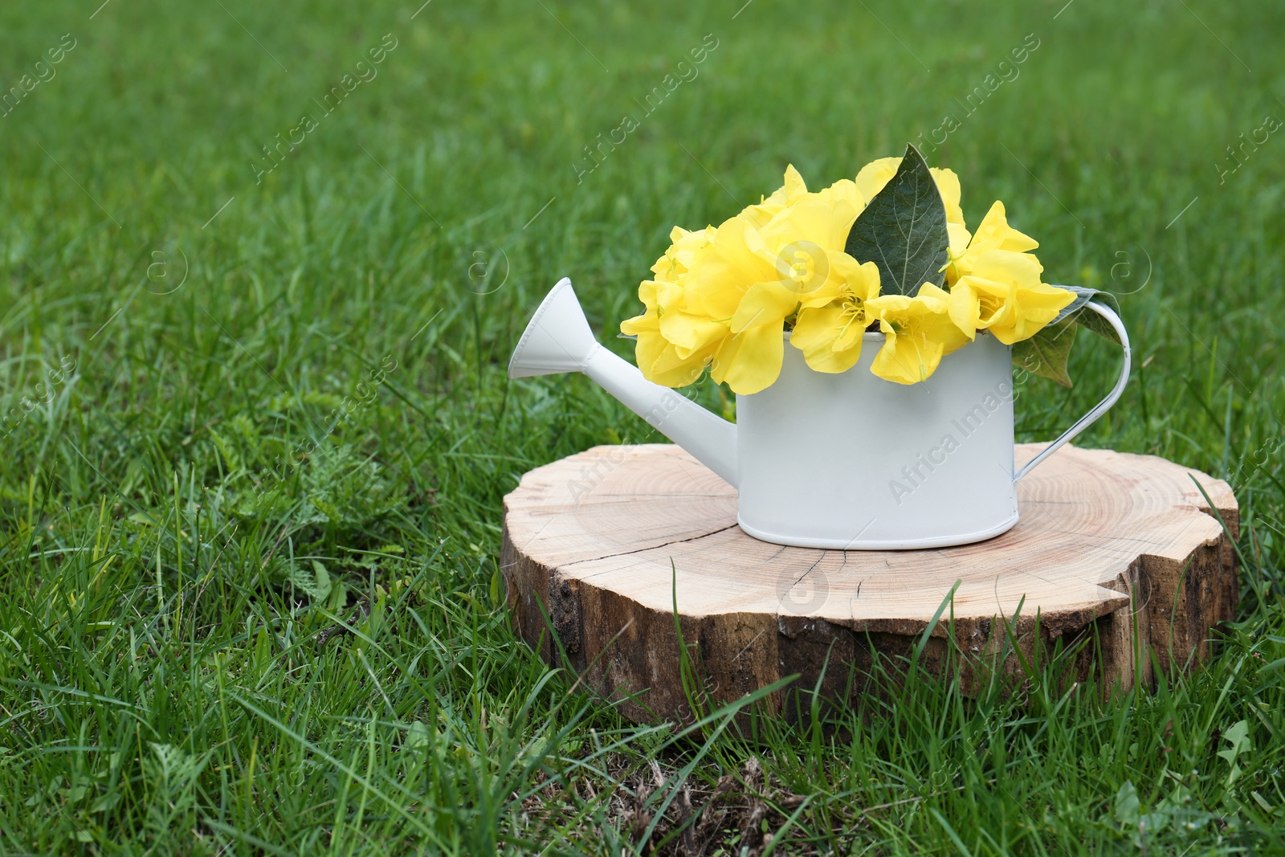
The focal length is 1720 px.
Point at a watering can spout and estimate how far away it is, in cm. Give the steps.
Position in the image: (620, 381)
Edges: (532, 321), (736, 460)
Apparent size = sqrt((736 - 532)^2 + (460 - 321)^2) = 247 px
Physical size: about 11.6 cm
Distance = focal length * physical size / apparent size = 1720 * 11.6 / 247 = 80.8 cm
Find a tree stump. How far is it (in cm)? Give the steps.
Position in the image: (856, 604)
Edges: (507, 584), (1237, 573)
Apparent size = sqrt((1237 - 507)^2 + (584 - 573)^2) = 730 px
Physical size: about 32.8 cm
Distance = focal length * physical size / apparent size = 1720 * 32.8 / 730 = 77.3 cm
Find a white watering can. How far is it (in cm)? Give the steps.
Position in the image: (833, 438)
Edges: (509, 377), (1044, 459)
Apparent size = sqrt((1044 - 509)^2 + (459 - 377)^2) = 541 px
Physical size: about 24.4 cm
Distance = focal length * physical size / apparent size = 1720 * 24.4 / 541 = 77.6 cm
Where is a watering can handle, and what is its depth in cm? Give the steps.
Position in the image: (1100, 405)
Edges: (1015, 481), (1123, 323)
Apparent size = sqrt((1123 - 1015)^2 + (481 - 323)^2) = 191 px
Physical size: about 8.6 cm
Distance = focal length * physical size / apparent size = 1720 * 8.6 / 191 = 77.4 cm
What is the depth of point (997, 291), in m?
0.737
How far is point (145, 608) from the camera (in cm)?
88.3
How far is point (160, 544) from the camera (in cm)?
90.8
